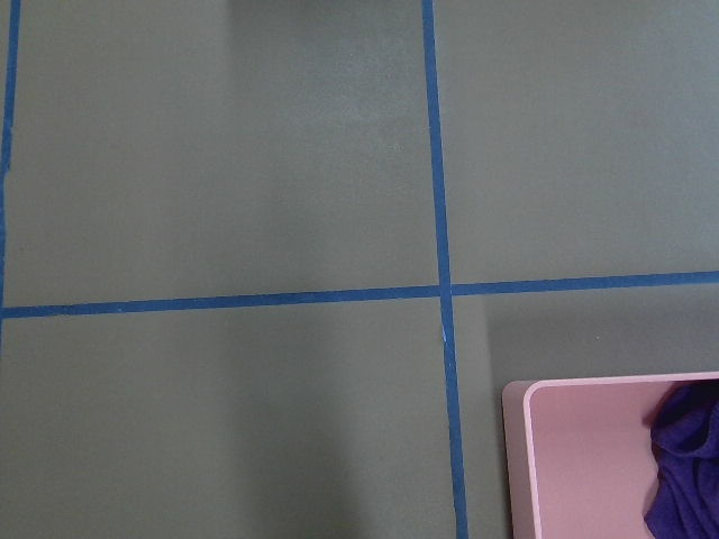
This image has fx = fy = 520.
**Question:** How far into the scene is pixel (560,292), counting from the camera? In inches, please. Leave out the unit.
**Answer:** 17.8

**Question:** What distance is pixel (191,518) from the camera at? In inches, please. Leave out the unit.
**Answer:** 17.2

**Question:** How far does pixel (590,474) lie from the point of view of this shot? In inches, please. Leave out the unit.
**Answer:** 16.9

**Question:** How far does the camera sit from pixel (647,134)? In inches, please. Leave out the unit.
**Answer:** 18.4

**Question:** Find the depth of pixel (555,450). In inches, please. Leave out the unit.
**Answer:** 17.1

**Question:** Please tell me the depth of pixel (621,491) as seen from the camera. In inches, please. Leave out the unit.
**Answer:** 16.9

